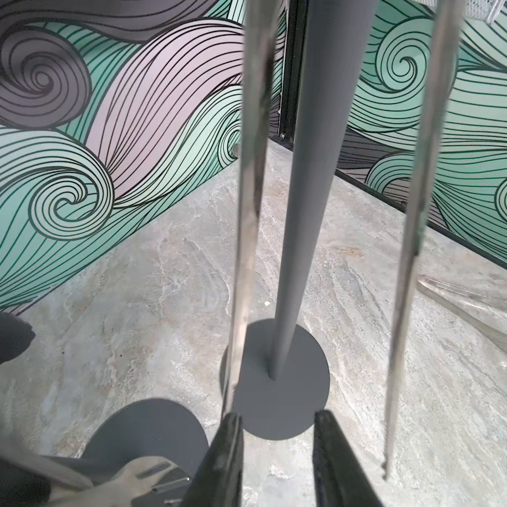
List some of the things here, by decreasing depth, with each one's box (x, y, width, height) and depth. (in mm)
1. gray metal pole stand: [234, 0, 144, 440]; 367 mm
2. gray round base: [234, 319, 96, 121]; 348 mm
3. gray round base: [82, 398, 127, 79]; 326 mm

